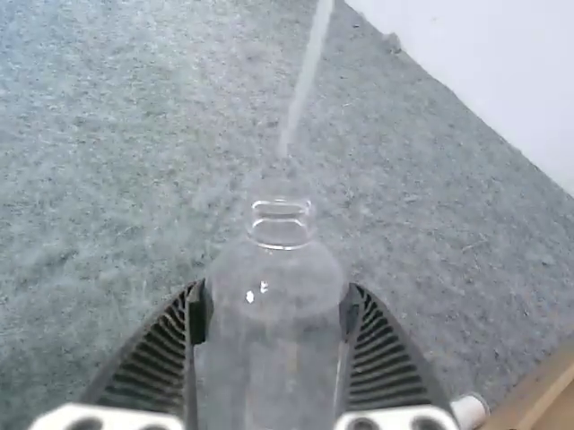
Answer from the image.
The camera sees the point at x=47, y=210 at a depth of 261 mm.
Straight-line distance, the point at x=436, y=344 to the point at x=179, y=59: 342 mm.
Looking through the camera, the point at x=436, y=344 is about 273 mm away.
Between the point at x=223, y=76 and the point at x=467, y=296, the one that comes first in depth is the point at x=467, y=296.
